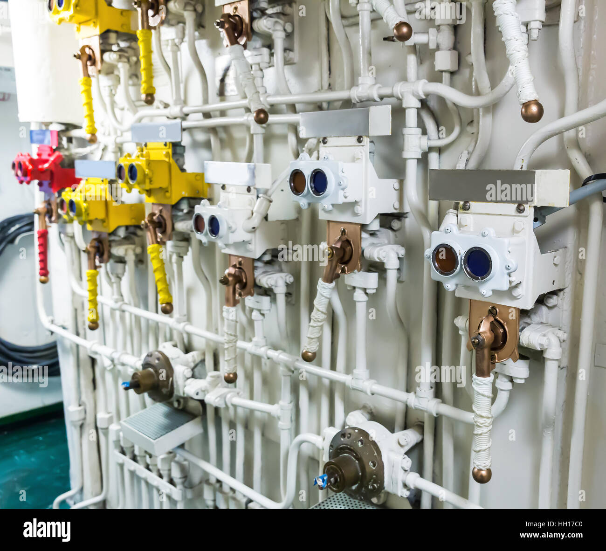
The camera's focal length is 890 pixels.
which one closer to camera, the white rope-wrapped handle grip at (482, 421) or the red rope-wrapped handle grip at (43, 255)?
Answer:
white rope-wrapped handle grip
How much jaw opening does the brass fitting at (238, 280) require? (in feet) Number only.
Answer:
0.2
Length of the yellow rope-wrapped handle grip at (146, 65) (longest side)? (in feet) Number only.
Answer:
0.5
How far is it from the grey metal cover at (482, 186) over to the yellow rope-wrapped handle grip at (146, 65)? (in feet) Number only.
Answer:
2.6
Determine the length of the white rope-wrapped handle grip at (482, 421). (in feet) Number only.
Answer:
0.5
